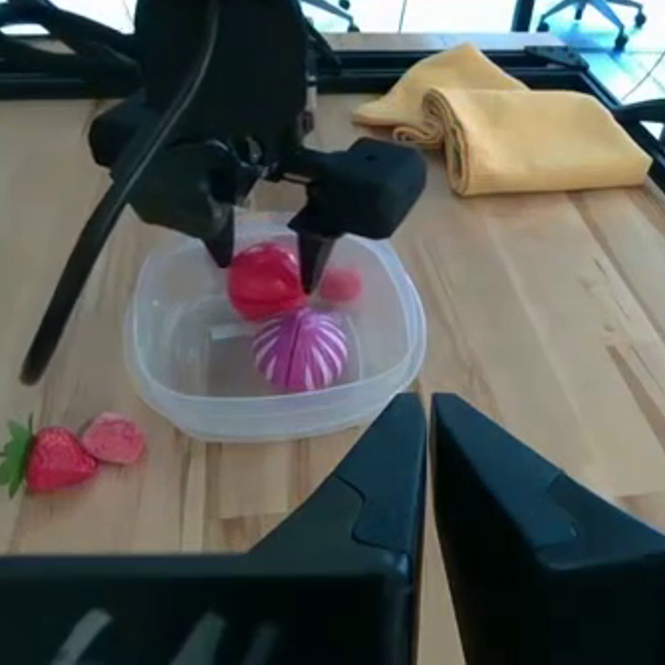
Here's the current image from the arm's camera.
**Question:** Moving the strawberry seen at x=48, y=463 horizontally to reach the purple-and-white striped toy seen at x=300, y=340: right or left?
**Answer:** Right

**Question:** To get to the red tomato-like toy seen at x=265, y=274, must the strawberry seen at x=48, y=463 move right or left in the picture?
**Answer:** Right

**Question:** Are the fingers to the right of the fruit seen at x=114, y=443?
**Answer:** Yes

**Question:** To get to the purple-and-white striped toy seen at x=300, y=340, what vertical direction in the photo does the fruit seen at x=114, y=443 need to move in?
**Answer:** Up

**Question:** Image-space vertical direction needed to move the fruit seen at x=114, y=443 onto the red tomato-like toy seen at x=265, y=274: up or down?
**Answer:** Up

